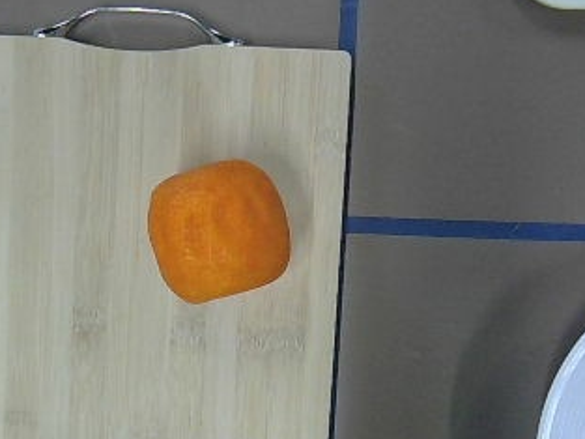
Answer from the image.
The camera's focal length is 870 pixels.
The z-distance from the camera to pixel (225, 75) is 49.0 centimeters.
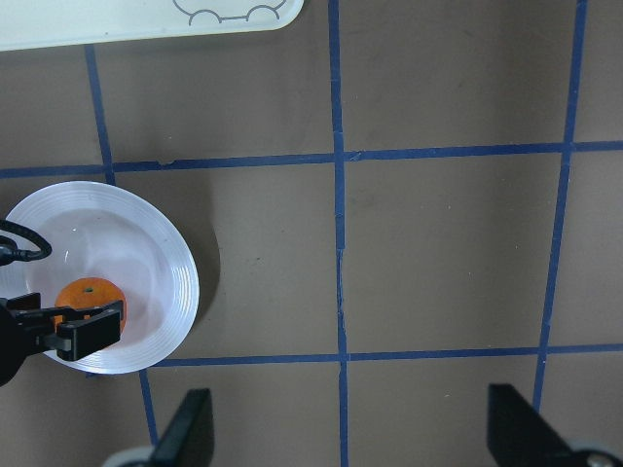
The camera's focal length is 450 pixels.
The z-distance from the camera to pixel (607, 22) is 43.4 centimeters.
